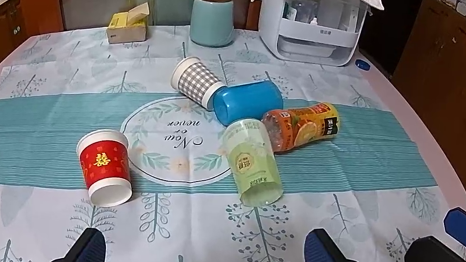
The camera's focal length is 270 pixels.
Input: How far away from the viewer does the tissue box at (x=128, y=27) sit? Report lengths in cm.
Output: 62.3cm
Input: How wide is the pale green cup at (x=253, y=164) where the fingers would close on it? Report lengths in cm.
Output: 5.8cm
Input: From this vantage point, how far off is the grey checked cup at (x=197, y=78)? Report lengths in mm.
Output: 443mm
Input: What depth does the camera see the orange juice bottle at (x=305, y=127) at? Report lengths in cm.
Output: 38.3cm
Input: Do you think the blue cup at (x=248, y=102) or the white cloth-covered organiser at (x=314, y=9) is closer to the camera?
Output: the blue cup
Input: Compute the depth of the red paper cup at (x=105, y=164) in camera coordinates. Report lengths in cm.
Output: 30.3cm
